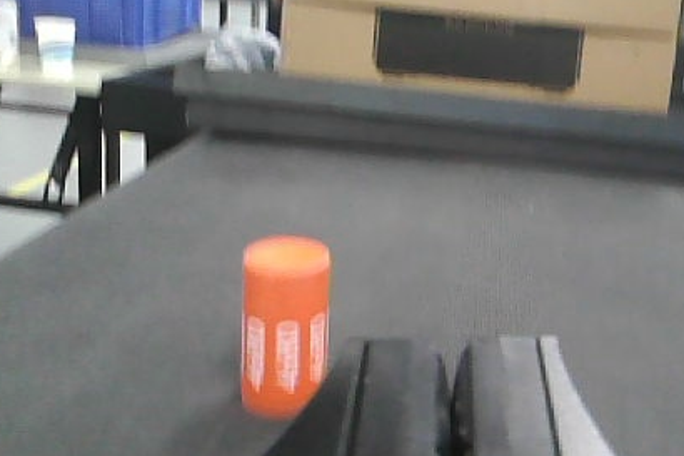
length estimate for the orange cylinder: 3.6 inches
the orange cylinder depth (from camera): 16.0 inches
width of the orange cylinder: 1.7 inches
